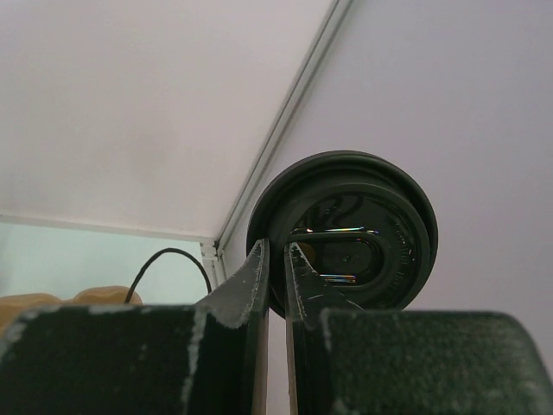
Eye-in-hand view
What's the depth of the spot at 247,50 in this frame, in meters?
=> Close to 0.582 m.
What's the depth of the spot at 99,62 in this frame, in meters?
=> Close to 0.526 m.
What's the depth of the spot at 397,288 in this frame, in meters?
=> Close to 0.150 m.
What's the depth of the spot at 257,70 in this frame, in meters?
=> Close to 0.610 m.
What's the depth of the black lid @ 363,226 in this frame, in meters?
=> Close to 0.144 m.
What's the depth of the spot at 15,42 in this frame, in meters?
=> Close to 0.478 m.
